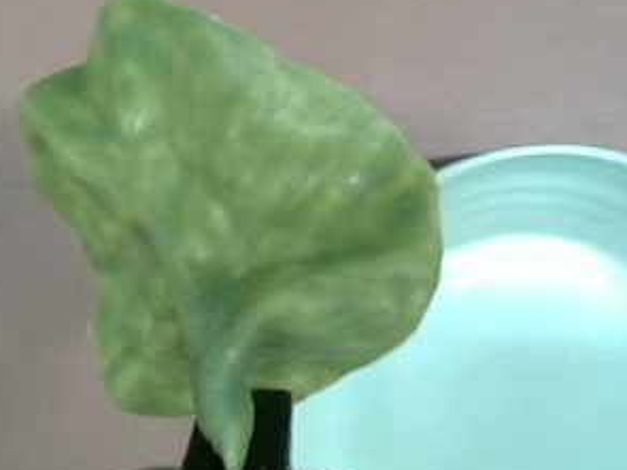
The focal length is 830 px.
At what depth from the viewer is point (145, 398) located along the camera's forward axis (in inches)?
5.96

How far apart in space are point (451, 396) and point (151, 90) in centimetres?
19.6

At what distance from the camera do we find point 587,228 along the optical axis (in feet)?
0.97

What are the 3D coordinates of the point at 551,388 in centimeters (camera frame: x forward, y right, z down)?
(29.8, 8.4, 5.3)

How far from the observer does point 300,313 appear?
0.458ft

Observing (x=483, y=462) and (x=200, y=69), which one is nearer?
(x=200, y=69)

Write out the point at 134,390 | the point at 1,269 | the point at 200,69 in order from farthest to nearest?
the point at 1,269 > the point at 134,390 > the point at 200,69

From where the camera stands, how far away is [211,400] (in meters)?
0.14

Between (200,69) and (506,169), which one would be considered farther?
(506,169)

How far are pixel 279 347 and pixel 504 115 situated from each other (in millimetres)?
189

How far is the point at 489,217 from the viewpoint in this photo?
0.945 ft

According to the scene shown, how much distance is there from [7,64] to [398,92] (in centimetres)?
13.7

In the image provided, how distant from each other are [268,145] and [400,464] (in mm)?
188

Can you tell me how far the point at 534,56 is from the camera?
11.98 inches

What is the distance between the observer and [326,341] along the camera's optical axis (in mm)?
143

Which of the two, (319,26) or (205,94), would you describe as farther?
(319,26)

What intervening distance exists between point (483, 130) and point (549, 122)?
26 mm

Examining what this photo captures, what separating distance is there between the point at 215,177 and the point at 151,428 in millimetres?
176

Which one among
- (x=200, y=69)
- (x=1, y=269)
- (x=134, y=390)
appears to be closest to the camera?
(x=200, y=69)

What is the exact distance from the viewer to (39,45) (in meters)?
0.28

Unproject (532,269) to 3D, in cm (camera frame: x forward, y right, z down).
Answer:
(29.5, 7.7, 1.2)

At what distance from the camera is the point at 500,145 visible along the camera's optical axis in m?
0.30

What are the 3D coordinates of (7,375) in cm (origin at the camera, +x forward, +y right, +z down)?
(27.9, -10.3, 4.7)
